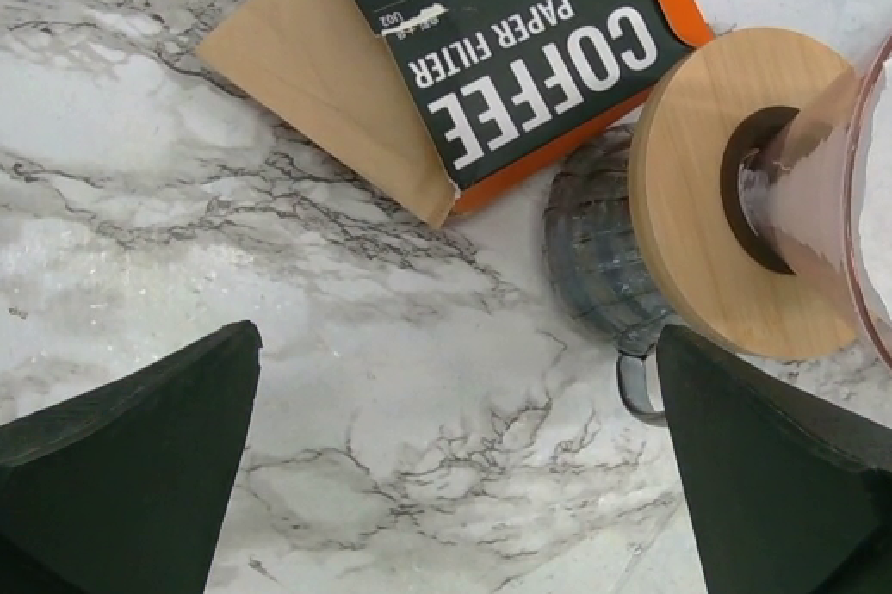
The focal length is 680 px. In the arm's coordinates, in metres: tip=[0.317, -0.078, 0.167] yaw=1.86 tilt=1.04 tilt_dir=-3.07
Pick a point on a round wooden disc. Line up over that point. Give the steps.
Round wooden disc: at (755, 310)
Spot straight below the gripper: (352, 341)
Offset right in the picture ≈ 0.120 m
Offset up in the picture ≈ 0.010 m
Picture right, in the arm's axes = (cos(yaw), sin(yaw)) = (cos(1.86), sin(1.86)) = (-0.285, 0.958)
Picture up, in the arm's axes = (-sin(yaw), cos(yaw)) = (-0.958, -0.285)
Move = offset right · picture right + offset up · picture up = 0.120 · (-0.285, 0.958) + 0.010 · (-0.958, -0.285) = (-0.044, 0.112) m
Target = tip + move = (0.317, -0.078) + (-0.044, 0.112) = (0.273, 0.034) m
Length of the move = √((-0.044)² + 0.112²) = 0.120 m
Already lined up (within 0.02 m)? 0.120 ≥ 0.02, so no
